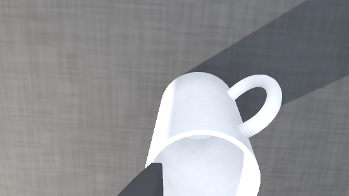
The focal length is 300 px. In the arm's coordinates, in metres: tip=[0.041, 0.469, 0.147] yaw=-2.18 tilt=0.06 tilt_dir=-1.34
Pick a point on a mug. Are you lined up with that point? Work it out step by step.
Mug: at (205, 162)
Going straight down, the gripper lands at: (218, 66)
Offset right in the image ~ -0.013 m
Offset up in the image ~ -0.072 m
Image right, in the arm's axes = (cos(yaw), sin(yaw)) = (cos(-2.18), sin(-2.18)) = (-0.572, -0.820)
Image up, in the arm's axes = (-sin(yaw), cos(yaw)) = (0.820, -0.572)
Move = offset right * image right + offset up * image up = -0.013 * (-0.572, -0.820) + (-0.072) * (0.820, -0.572) = (-0.052, 0.052) m
New position = tip + move = (0.041, 0.469) + (-0.052, 0.052) = (-0.011, 0.521) m
Length of the move = sqrt((-0.052)**2 + 0.052**2) = 0.074 m
Lined up (within 0.02 m)? 0.074 >= 0.02, so no
